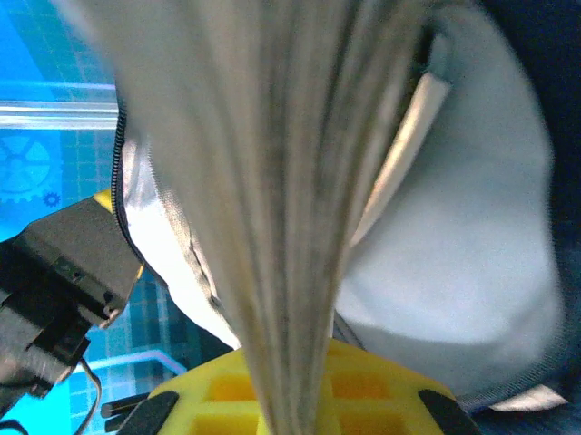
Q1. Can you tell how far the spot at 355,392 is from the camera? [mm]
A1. 72 mm

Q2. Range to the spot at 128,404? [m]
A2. 0.538 m

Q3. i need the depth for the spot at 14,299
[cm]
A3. 15.6 cm

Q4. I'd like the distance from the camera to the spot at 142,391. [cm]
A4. 68.1 cm

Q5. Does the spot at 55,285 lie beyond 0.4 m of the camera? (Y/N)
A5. N

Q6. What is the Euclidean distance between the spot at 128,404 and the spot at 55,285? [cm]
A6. 45.6 cm

